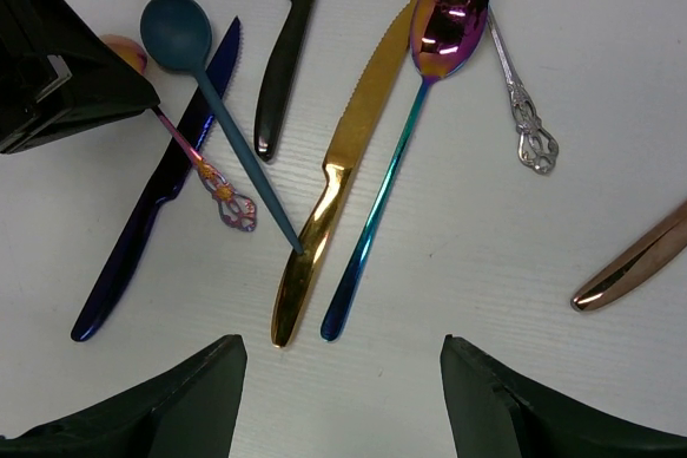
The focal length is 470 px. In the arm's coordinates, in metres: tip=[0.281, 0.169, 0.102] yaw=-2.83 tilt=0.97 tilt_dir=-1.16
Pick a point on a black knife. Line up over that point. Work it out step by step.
Black knife: at (277, 83)
Spot straight below the gripper: (369, 339)
Error right in the image ≈ -0.050 m
Error up in the image ≈ 0.146 m
Image right, in the arm's axes = (cos(yaw), sin(yaw)) = (cos(-2.83), sin(-2.83)) = (-0.952, -0.307)
Image up, in the arm's axes = (-sin(yaw), cos(yaw)) = (0.307, -0.952)
Move = error right * image right + error up * image up = -0.050 * (-0.952, -0.307) + 0.146 * (0.307, -0.952) = (0.092, -0.124) m
Goal = tip + move = (0.281, 0.169) + (0.092, -0.124) = (0.373, 0.045) m
Distance to move = sqrt(0.092^2 + (-0.124)^2) = 0.154 m
Lined up before the move (within 0.02 m)? 0.154 >= 0.02, so no
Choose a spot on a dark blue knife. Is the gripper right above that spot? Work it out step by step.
Dark blue knife: at (164, 185)
Spot straight below the gripper: (369, 339)
Error right in the image ≈ -0.118 m
Error up in the image ≈ 0.090 m
Image right, in the arm's axes = (cos(yaw), sin(yaw)) = (cos(-2.83), sin(-2.83)) = (-0.952, -0.307)
Image up, in the arm's axes = (-sin(yaw), cos(yaw)) = (0.307, -0.952)
Move = error right * image right + error up * image up = -0.118 * (-0.952, -0.307) + 0.090 * (0.307, -0.952) = (0.140, -0.049) m
Goal = tip + move = (0.281, 0.169) + (0.140, -0.049) = (0.421, 0.120) m
Distance to move = sqrt(0.140^2 + (-0.049)^2) = 0.148 m
Lined up (within 0.02 m)? 0.148 >= 0.02, so no
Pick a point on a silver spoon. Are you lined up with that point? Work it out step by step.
Silver spoon: at (539, 148)
Spot straight below the gripper: (369, 339)
Error right in the image ≈ 0.092 m
Error up in the image ≈ 0.101 m
Image right, in the arm's axes = (cos(yaw), sin(yaw)) = (cos(-2.83), sin(-2.83)) = (-0.952, -0.307)
Image up, in the arm's axes = (-sin(yaw), cos(yaw)) = (0.307, -0.952)
Move = error right * image right + error up * image up = 0.092 * (-0.952, -0.307) + 0.101 * (0.307, -0.952) = (-0.057, -0.124) m
Goal = tip + move = (0.281, 0.169) + (-0.057, -0.124) = (0.224, 0.045) m
Distance to move = sqrt((-0.057)^2 + (-0.124)^2) = 0.136 m
Lined up (within 0.02 m)? 0.136 >= 0.02, so no
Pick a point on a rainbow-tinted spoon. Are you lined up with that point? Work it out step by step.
Rainbow-tinted spoon: at (447, 26)
Spot straight below the gripper: (369, 339)
Error right in the image ≈ 0.045 m
Error up in the image ≈ 0.163 m
Image right, in the arm's axes = (cos(yaw), sin(yaw)) = (cos(-2.83), sin(-2.83)) = (-0.952, -0.307)
Image up, in the arm's axes = (-sin(yaw), cos(yaw)) = (0.307, -0.952)
Move = error right * image right + error up * image up = 0.045 * (-0.952, -0.307) + 0.163 * (0.307, -0.952) = (0.007, -0.169) m
Goal = tip + move = (0.281, 0.169) + (0.007, -0.169) = (0.288, 0.000) m
Distance to move = sqrt(0.007^2 + (-0.169)^2) = 0.169 m
Lined up (within 0.02 m)? 0.169 >= 0.02, so no
